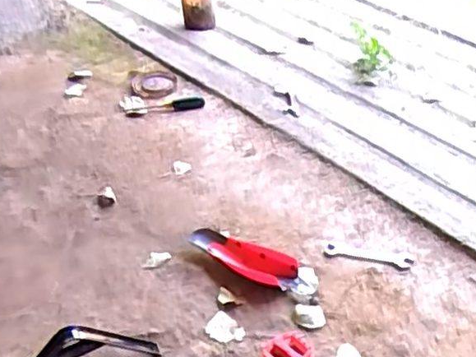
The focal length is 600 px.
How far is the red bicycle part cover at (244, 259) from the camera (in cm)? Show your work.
Endpoints: (188, 239), (298, 275)
True size ≈ 23.2 cm
Size in the image = √((298 − 188)² + (275 − 239)²) = 116 px
Depth = focal length × true size / size in the image = 600 × 23.2 / 116 = 120.0 cm
